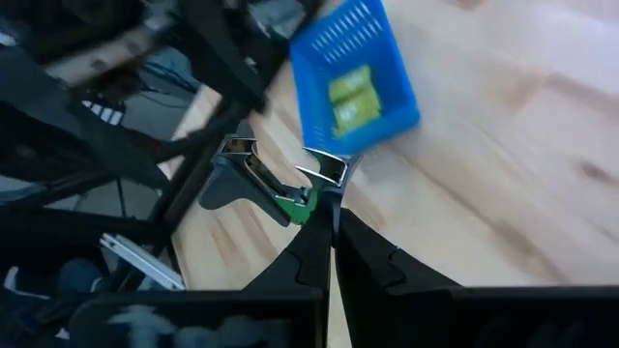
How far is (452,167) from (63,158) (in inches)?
10.70

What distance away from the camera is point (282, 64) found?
1.525 ft

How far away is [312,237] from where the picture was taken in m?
0.08

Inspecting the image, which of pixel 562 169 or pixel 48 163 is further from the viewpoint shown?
pixel 562 169

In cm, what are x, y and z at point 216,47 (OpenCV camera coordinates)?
(-4.6, -6.3, 15.6)

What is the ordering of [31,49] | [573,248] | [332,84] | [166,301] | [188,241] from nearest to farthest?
[166,301] → [31,49] → [573,248] → [332,84] → [188,241]

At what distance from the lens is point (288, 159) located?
0.41 metres

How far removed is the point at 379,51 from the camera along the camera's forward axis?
13.86 inches

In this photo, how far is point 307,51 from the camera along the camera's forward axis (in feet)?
1.23

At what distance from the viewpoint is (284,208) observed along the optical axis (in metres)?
0.11

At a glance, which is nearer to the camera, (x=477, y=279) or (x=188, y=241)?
(x=477, y=279)

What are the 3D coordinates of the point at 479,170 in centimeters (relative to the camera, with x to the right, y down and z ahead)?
(14.1, -0.2, 25.8)

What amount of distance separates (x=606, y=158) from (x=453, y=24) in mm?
175

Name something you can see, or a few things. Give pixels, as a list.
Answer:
- blue bin [387,58]

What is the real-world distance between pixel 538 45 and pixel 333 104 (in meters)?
0.19

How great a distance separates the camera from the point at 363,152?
13.28 inches

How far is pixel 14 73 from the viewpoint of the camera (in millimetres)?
115

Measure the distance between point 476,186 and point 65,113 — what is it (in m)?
0.27
